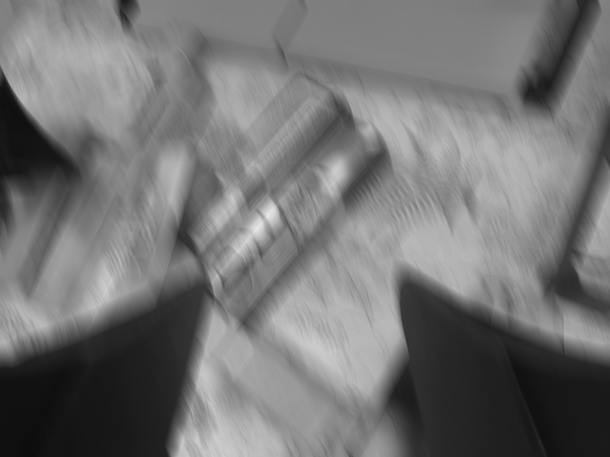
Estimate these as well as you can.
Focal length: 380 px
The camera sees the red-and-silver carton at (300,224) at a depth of 30 centimeters.
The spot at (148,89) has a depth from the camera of 46 centimeters.
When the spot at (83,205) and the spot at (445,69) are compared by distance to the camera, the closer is the spot at (445,69).
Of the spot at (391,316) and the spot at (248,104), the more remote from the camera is the spot at (248,104).
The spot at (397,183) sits 33 centimeters from the camera.
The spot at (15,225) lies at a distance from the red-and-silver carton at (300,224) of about 31 centimeters.
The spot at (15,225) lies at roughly 38 centimeters from the camera.
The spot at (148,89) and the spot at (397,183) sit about 33 centimeters from each other.
